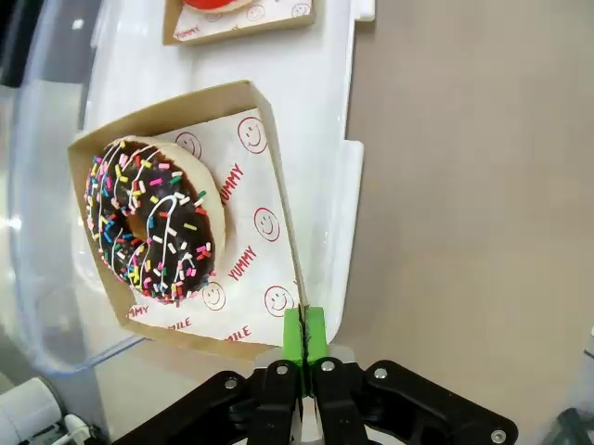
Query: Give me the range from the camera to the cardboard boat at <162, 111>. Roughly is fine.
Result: 15 cm
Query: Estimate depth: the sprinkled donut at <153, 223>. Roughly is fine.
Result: 15 cm
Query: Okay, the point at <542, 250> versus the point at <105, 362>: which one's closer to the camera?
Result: The point at <542, 250>
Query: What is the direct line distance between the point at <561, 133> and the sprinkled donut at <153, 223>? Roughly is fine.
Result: 30 cm
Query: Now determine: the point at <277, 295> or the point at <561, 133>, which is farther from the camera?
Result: The point at <561, 133>
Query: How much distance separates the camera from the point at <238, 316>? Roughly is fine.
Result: 18 cm
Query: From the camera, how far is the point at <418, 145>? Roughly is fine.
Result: 25 cm
